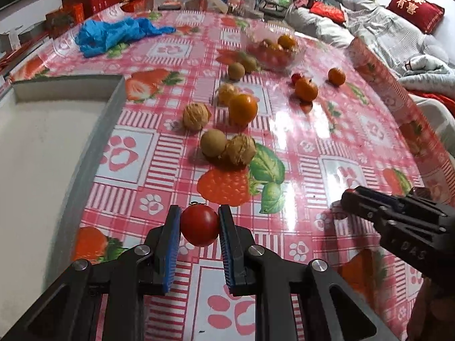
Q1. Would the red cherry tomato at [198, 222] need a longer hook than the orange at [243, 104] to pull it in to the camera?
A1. no

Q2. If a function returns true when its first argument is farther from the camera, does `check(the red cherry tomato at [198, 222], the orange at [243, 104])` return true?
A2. no

